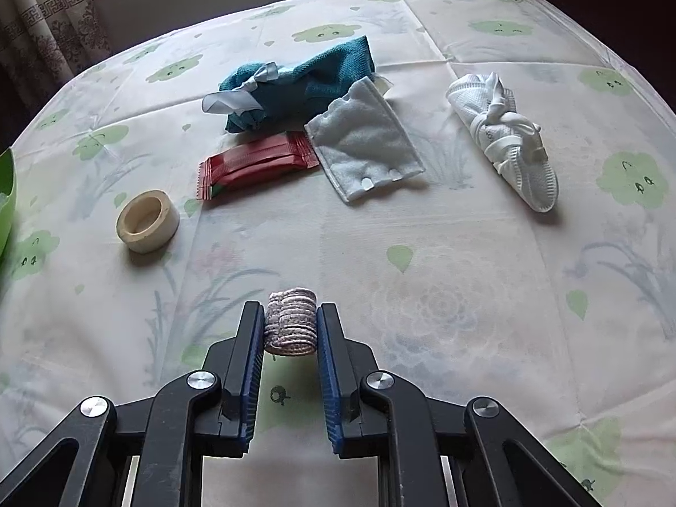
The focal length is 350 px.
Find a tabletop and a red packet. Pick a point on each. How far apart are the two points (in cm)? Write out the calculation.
Tabletop: pixel (486, 291), depth ≈ 12.5 cm
Red packet: pixel (257, 172), depth ≈ 19.0 cm
Offset across the image ≈ 11.1 cm
Depth offset = 19.0 − 12.5 = 6.5 cm
Distance = √(offset across the image² + depth offset²) = √(11.1² + 6.5²) = 12.9 cm
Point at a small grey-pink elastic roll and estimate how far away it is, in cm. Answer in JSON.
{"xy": [292, 327], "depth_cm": 11.4}
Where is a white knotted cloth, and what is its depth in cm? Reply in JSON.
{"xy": [507, 139], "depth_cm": 14.1}
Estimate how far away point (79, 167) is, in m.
0.268
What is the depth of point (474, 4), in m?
0.308
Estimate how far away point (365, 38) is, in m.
0.184
